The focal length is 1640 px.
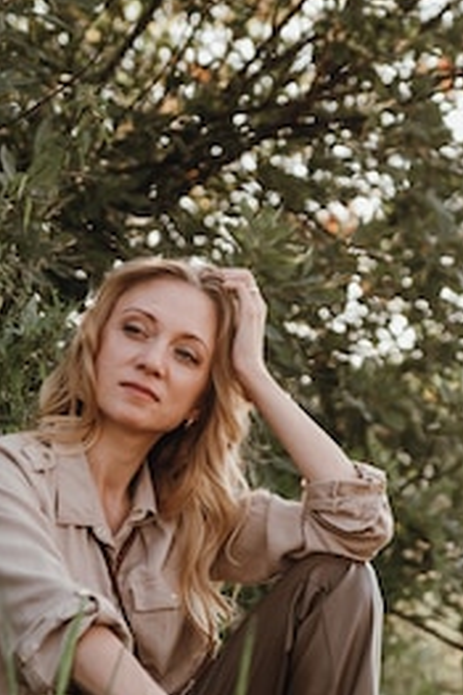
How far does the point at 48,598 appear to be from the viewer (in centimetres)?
268

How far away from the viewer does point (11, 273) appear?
3704 millimetres

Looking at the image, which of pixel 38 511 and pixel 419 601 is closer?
pixel 38 511

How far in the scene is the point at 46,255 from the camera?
375cm

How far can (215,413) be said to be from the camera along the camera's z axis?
348 centimetres

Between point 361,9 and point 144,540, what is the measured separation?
5.28 ft

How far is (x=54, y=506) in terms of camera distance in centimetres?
311

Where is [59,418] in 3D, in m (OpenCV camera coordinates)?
(-0.34, 0.14, 3.28)

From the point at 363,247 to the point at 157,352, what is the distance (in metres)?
1.10

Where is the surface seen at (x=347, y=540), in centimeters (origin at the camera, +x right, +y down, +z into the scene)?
(23, 38, 317)

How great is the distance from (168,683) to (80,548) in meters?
0.36

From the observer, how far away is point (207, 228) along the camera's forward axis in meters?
4.25

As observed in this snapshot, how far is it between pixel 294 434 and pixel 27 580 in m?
0.85

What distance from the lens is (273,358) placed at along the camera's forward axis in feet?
13.4

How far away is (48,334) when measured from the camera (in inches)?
145

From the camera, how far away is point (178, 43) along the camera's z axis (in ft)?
15.5

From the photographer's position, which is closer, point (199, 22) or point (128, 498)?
point (128, 498)

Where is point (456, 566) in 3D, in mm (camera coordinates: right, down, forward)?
(624, 608, 4512)

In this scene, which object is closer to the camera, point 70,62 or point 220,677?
point 220,677

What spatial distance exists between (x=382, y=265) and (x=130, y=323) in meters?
1.15

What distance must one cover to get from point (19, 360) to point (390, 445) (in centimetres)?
136
